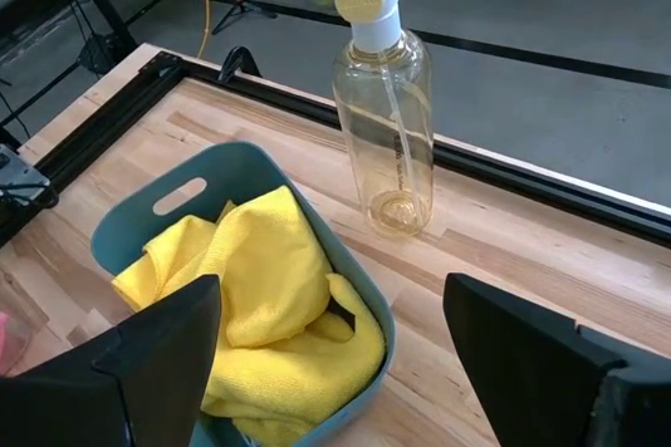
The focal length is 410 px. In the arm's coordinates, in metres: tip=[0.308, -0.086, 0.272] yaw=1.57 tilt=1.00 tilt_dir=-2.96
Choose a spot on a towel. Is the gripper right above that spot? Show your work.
Towel: pixel (298, 358)
Spot straight below the gripper: (409, 439)
Offset right in the picture ≈ -0.076 m
Offset up in the picture ≈ 0.053 m
Picture right, in the arm's axes = (cos(yaw), sin(yaw)) = (cos(1.57), sin(1.57)) = (0.001, 1.000)
Picture up, in the arm's axes = (-sin(yaw), cos(yaw)) = (-1.000, 0.001)
Move = offset right · picture right + offset up · picture up = -0.076 · (0.001, 1.000) + 0.053 · (-1.000, 0.001) = (-0.053, -0.076) m
Target = tip + move = (0.308, -0.086) + (-0.053, -0.076) = (0.255, -0.162) m
Distance to move = √((-0.053)² + (-0.076)²) = 0.093 m
Lined up (within 0.02 m)? 0.093 ≥ 0.02, so no
